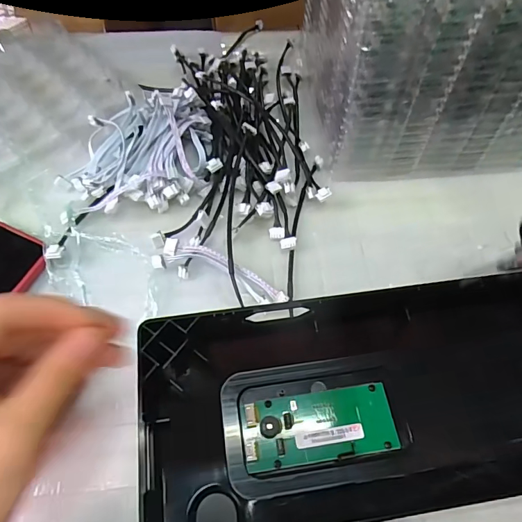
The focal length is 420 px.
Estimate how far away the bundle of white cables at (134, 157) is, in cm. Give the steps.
Edges: (57, 178), (205, 178)
Real size ~ 14.2 cm
Size in pixels = 205 - 57 = 148 px
Depth = focal length * real size / size in pixels = 420 * 14.2 / 148 = 40.3 cm
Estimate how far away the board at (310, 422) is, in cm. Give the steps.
Edges: (243, 440), (391, 413)
Real size ~ 10.9 cm
Size in pixels = sqrt((391 - 243)**2 + (440 - 413)**2) = 150 px
Depth = focal length * real size / size in pixels = 420 * 10.9 / 150 = 30.5 cm
